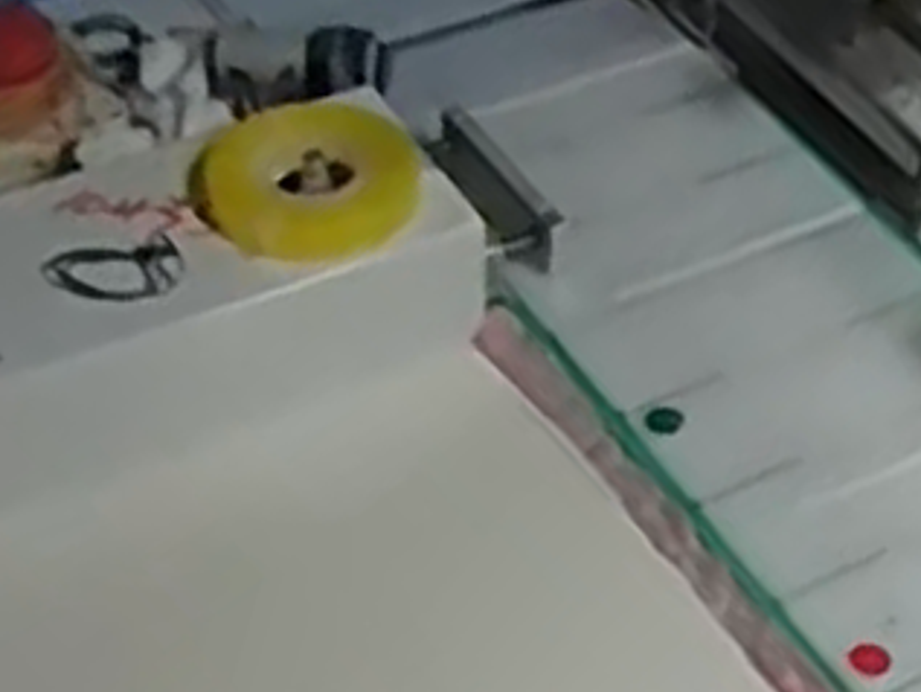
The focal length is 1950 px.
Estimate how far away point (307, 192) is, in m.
0.527
